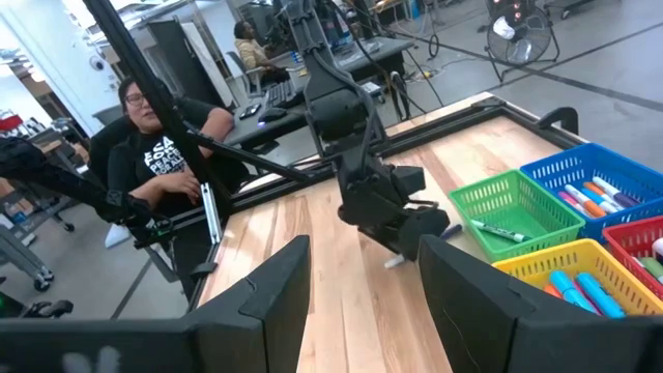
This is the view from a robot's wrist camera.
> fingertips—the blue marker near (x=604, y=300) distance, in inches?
approx. 13.9 in
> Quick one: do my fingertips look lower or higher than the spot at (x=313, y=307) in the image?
higher
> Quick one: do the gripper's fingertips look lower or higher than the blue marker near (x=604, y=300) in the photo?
higher
